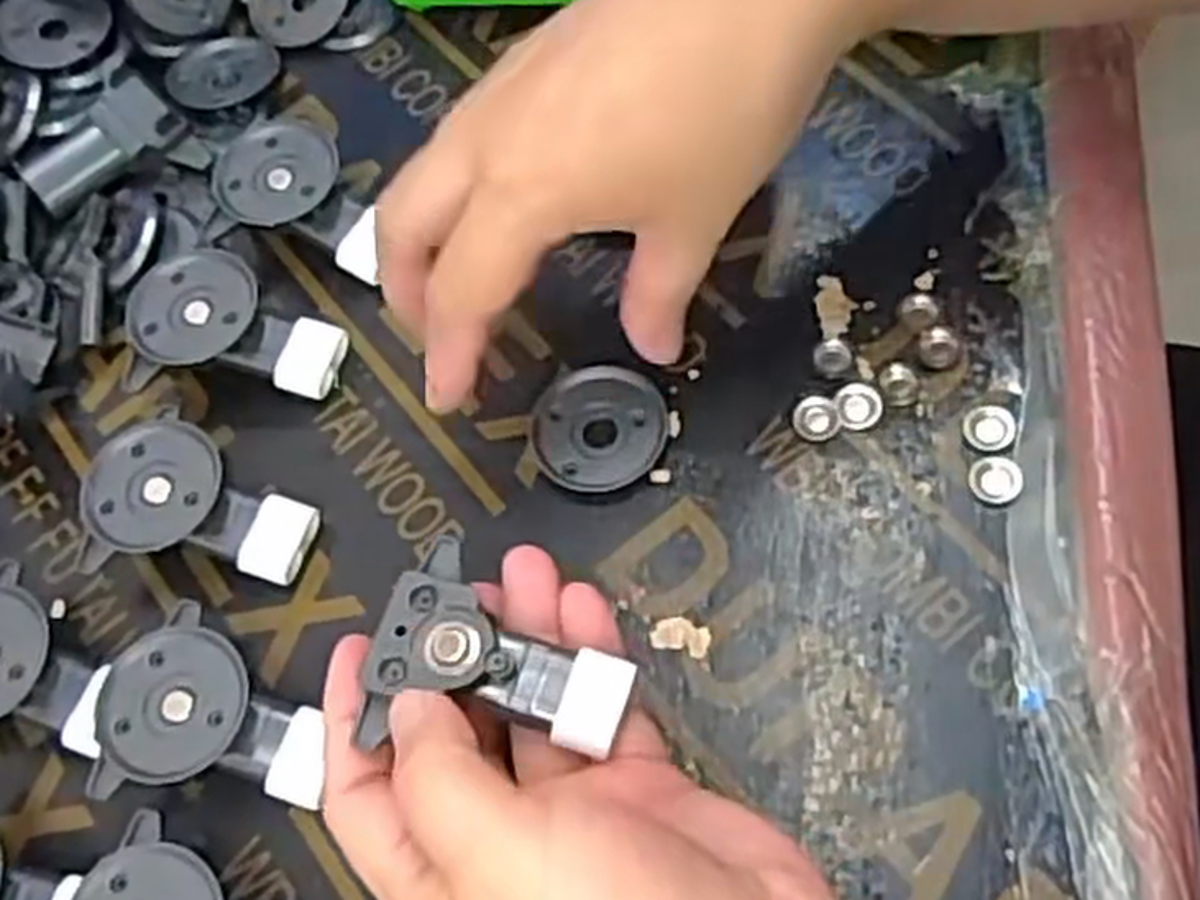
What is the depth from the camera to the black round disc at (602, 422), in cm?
38.9
